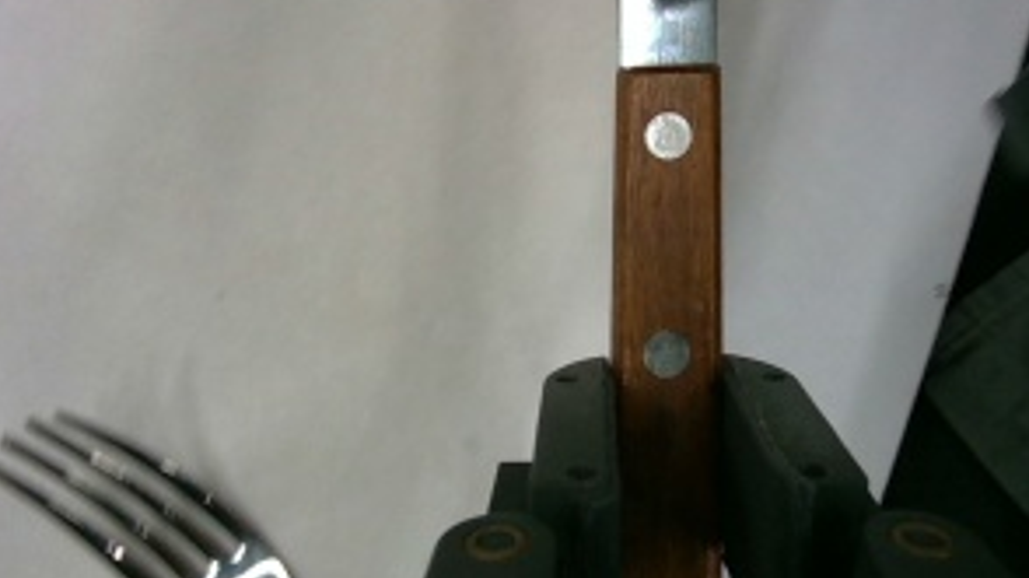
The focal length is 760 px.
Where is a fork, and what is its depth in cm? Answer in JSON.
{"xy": [176, 527], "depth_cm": 14.9}
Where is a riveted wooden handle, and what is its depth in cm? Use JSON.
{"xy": [666, 299], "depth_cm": 8.6}
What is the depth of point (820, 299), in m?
0.165
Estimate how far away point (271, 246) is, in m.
0.150
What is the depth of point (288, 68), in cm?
15.0
